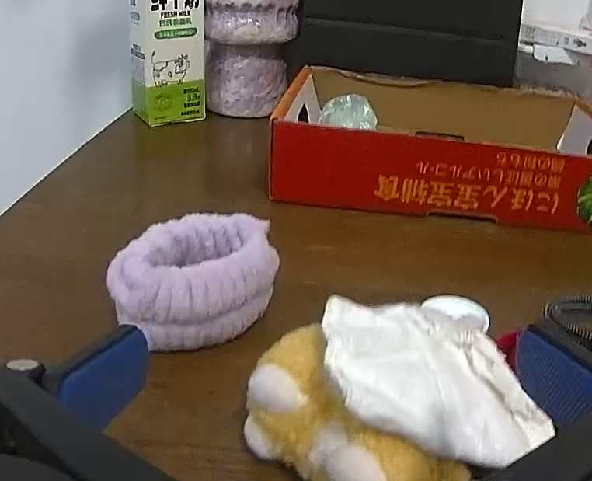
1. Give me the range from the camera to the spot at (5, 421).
Depth: 8.5 cm.
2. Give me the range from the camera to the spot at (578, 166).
Depth: 42.6 cm.
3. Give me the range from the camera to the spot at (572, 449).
Depth: 6.9 cm.
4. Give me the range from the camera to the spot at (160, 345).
Depth: 29.7 cm.
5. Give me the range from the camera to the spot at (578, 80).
Depth: 62.8 cm.
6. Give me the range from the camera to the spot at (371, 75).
Depth: 64.4 cm.
